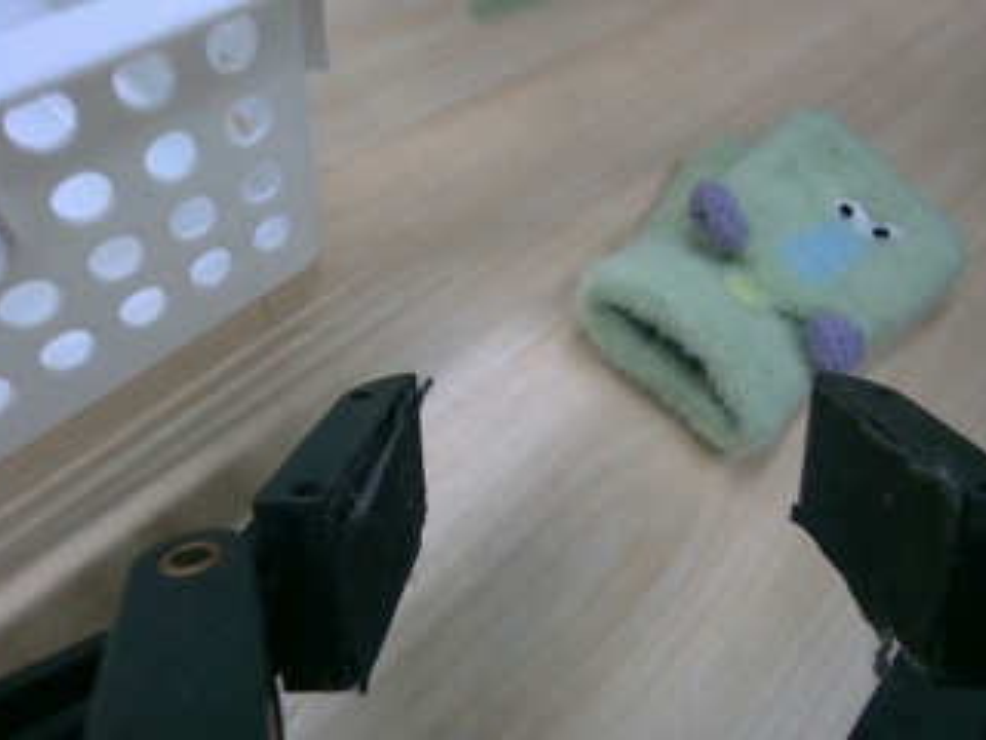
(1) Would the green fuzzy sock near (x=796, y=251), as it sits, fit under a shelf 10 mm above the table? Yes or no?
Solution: No.
